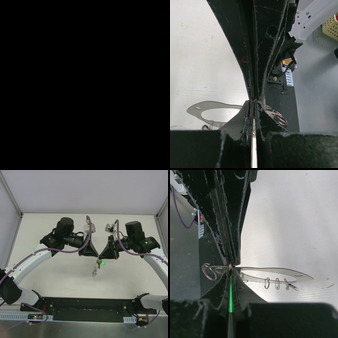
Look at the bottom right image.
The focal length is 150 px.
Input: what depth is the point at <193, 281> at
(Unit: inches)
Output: about 20.1 in
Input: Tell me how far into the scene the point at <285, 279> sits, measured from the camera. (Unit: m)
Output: about 0.400 m
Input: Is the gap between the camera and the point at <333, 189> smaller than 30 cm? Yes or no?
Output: no
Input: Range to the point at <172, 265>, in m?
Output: about 0.575 m
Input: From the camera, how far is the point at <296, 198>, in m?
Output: about 0.455 m
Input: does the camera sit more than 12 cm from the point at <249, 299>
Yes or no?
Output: no
